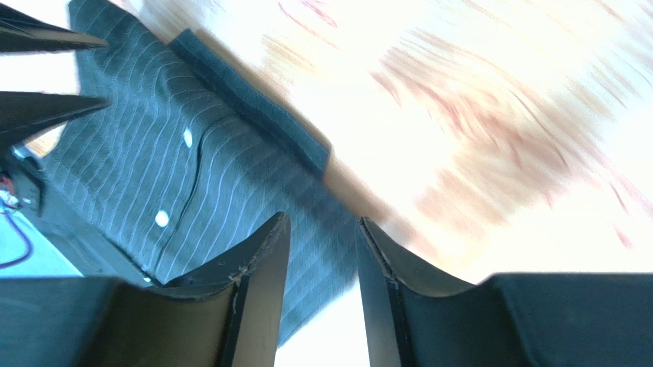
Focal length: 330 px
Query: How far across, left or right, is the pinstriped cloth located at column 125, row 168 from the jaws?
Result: Left: 16.9 cm.
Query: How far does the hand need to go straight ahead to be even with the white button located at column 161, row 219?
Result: 7.2 cm.
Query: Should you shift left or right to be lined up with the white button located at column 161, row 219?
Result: Left.
